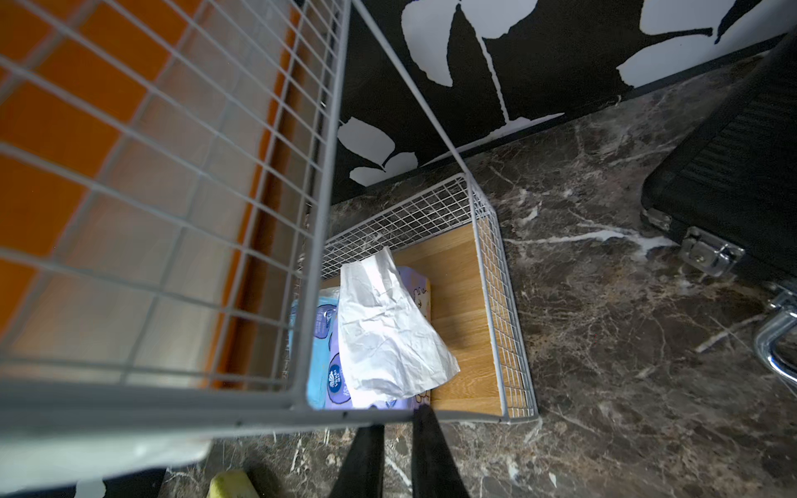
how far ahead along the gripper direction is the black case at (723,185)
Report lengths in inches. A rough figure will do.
4 in
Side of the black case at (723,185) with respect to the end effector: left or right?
right
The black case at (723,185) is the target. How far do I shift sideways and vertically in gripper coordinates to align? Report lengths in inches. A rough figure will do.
8 in to the right, 2 in up
